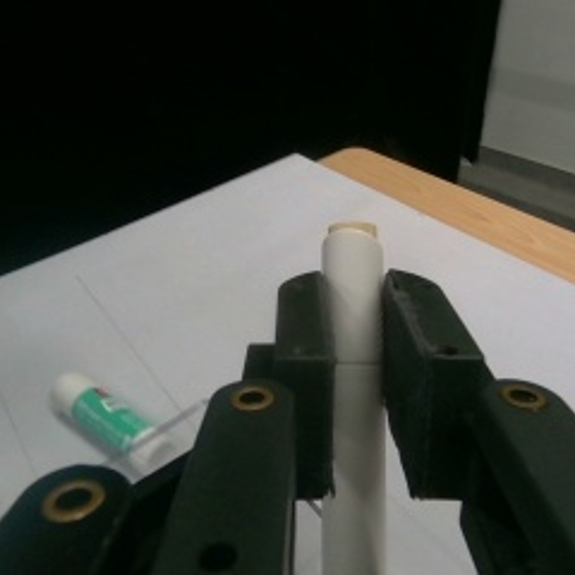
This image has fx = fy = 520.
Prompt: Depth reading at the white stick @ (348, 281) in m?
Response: 0.10

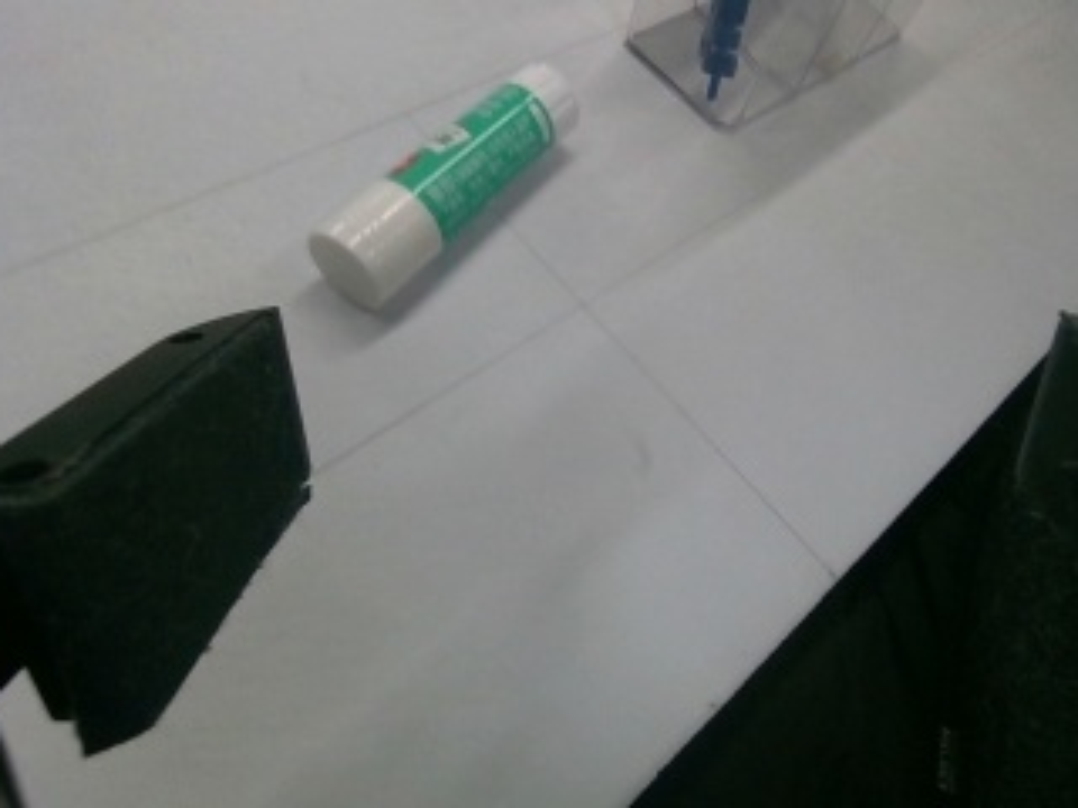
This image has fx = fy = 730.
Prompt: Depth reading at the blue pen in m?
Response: 0.25

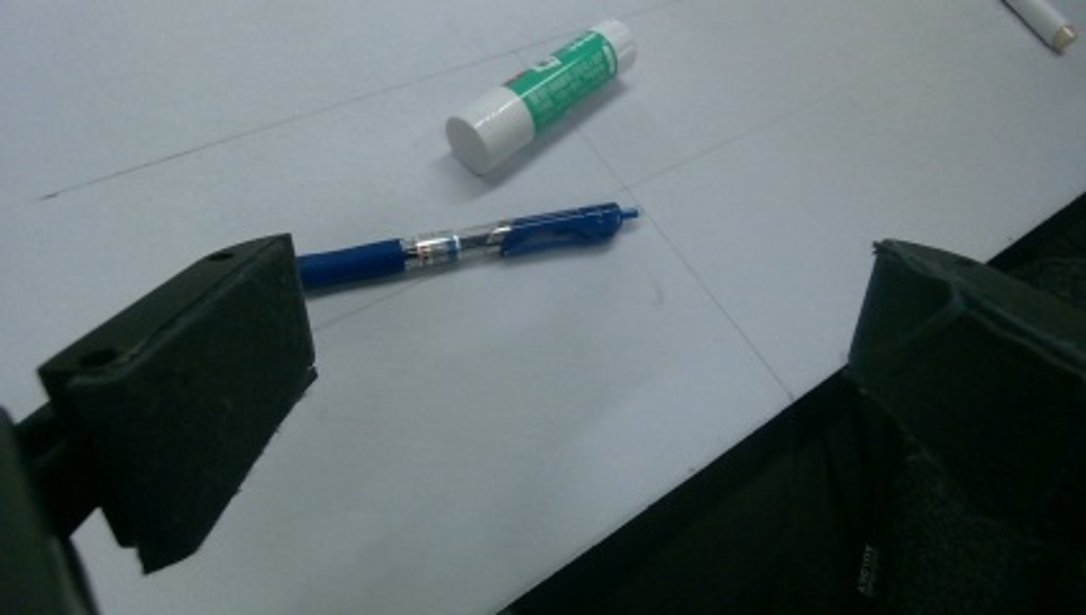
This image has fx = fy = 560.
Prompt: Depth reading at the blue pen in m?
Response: 0.22

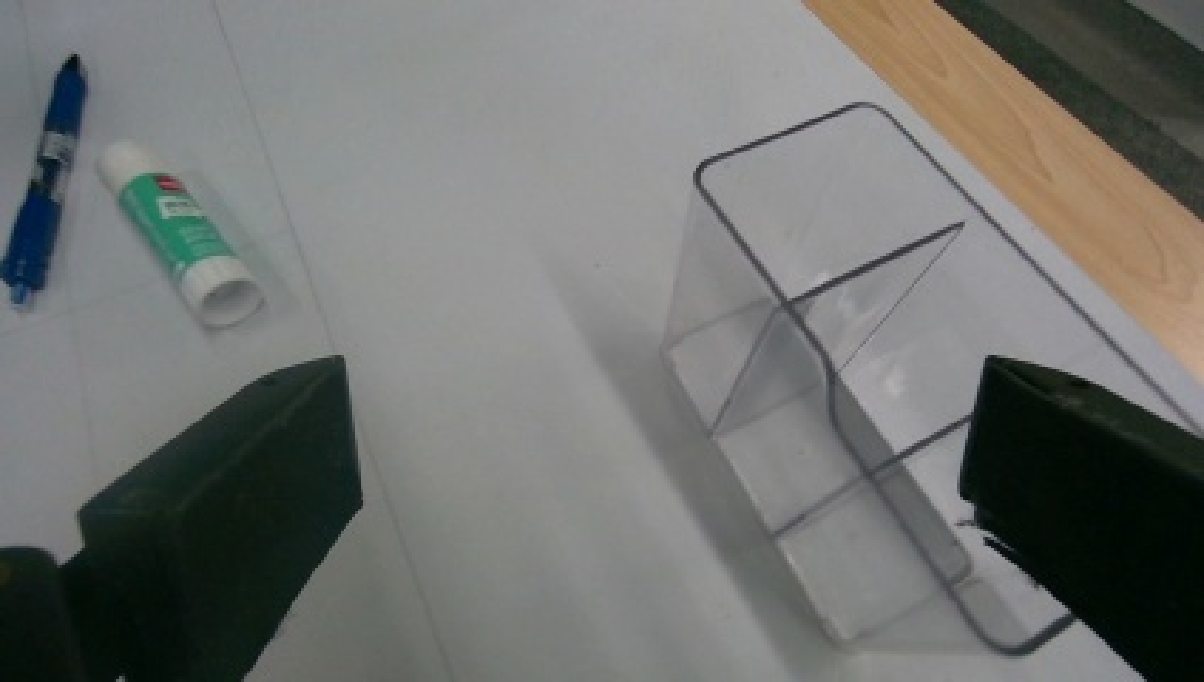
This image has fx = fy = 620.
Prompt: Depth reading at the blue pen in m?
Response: 0.26

